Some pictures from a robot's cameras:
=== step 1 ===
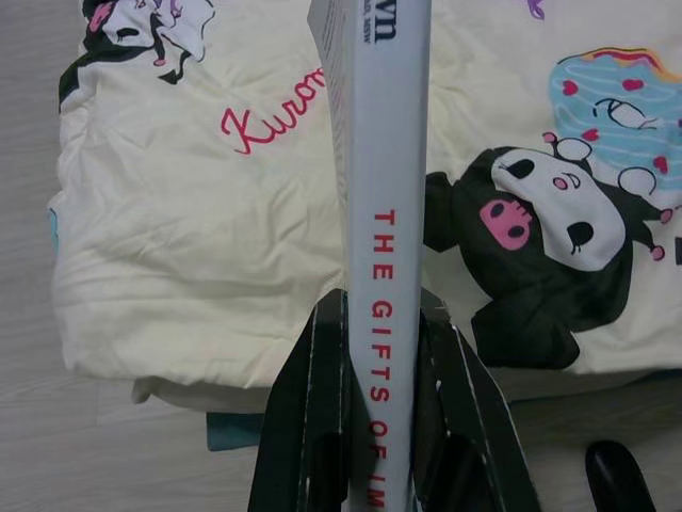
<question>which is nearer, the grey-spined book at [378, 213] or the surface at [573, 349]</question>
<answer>the grey-spined book at [378, 213]</answer>
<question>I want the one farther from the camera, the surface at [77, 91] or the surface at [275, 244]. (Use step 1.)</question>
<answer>the surface at [77, 91]</answer>
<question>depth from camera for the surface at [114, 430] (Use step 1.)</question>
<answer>approx. 0.739 meters</answer>
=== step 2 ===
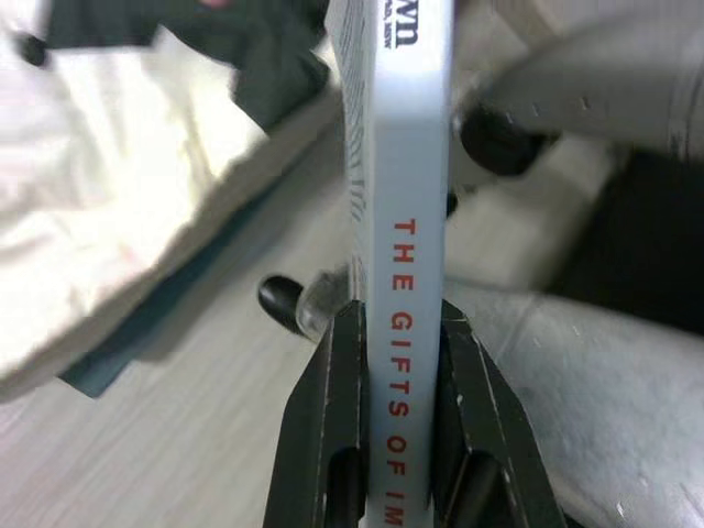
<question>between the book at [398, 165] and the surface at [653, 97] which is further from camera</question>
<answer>the surface at [653, 97]</answer>
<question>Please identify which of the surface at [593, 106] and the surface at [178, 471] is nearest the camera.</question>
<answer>the surface at [593, 106]</answer>
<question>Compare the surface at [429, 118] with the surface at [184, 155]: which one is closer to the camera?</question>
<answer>the surface at [429, 118]</answer>
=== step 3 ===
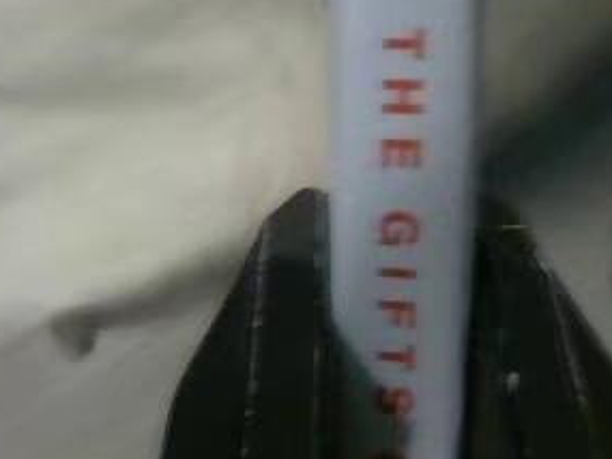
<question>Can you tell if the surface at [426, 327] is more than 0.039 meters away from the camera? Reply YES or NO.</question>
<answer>YES</answer>
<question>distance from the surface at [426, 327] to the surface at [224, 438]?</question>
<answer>approx. 0.020 meters</answer>
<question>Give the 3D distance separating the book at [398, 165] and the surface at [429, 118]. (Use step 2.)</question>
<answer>approx. 0.008 meters</answer>
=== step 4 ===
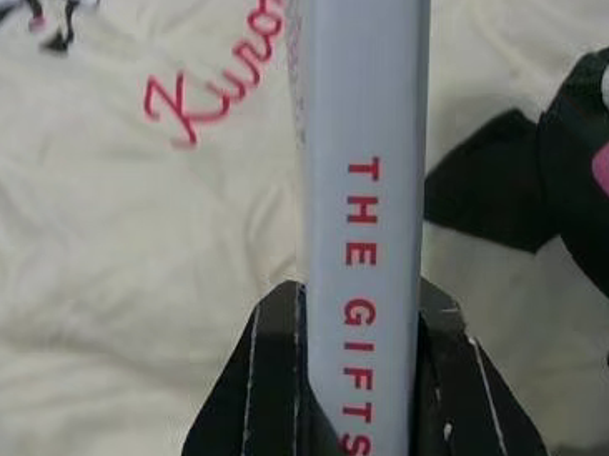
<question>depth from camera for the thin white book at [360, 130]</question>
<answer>approx. 0.071 meters</answer>
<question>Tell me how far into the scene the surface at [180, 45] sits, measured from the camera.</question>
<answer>approx. 0.371 meters</answer>
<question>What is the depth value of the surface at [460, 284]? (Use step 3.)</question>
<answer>approx. 0.076 meters</answer>
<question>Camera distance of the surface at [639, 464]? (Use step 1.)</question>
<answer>approx. 0.698 meters</answer>
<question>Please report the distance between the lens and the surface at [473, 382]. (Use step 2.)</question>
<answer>approx. 0.071 meters</answer>
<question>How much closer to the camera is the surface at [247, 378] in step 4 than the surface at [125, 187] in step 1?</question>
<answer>0.276 meters</answer>
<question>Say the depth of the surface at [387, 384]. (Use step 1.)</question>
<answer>approx. 0.075 meters</answer>
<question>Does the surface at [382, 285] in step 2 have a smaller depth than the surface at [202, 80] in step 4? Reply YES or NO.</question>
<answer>YES</answer>
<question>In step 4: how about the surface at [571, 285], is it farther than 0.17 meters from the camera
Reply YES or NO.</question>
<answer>YES</answer>
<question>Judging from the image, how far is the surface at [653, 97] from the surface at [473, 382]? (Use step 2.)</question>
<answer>approx. 0.254 meters</answer>
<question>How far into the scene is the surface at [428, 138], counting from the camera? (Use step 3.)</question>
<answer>approx. 0.073 meters</answer>
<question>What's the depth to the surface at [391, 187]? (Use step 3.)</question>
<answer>approx. 0.074 meters</answer>
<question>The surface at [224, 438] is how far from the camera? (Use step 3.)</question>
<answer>approx. 0.069 meters</answer>
